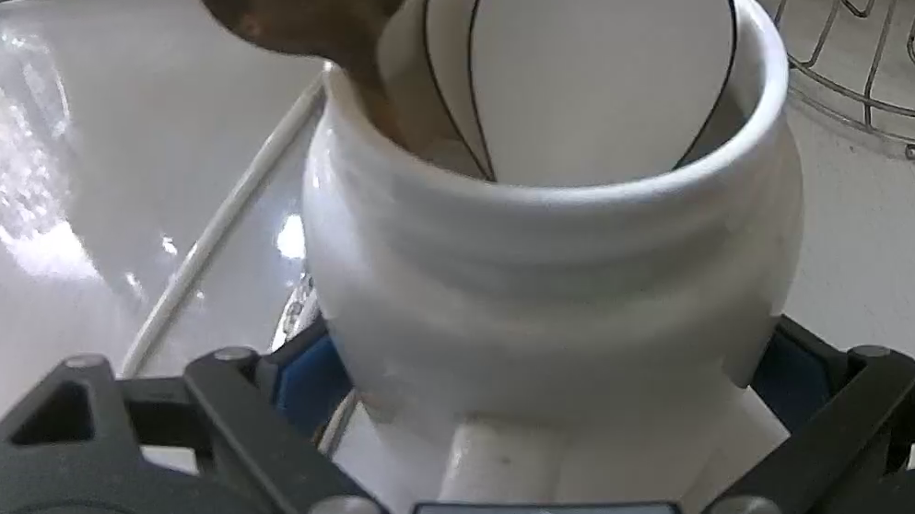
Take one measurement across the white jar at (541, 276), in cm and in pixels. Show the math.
Actual size ≈ 6.7 cm
Opposite edges: (327, 319), (801, 225)
Size in pixels = √((801 − 327)² + (319 − 225)²) = 483 px
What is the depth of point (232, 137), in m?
0.264
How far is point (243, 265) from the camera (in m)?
0.213
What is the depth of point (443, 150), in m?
0.099
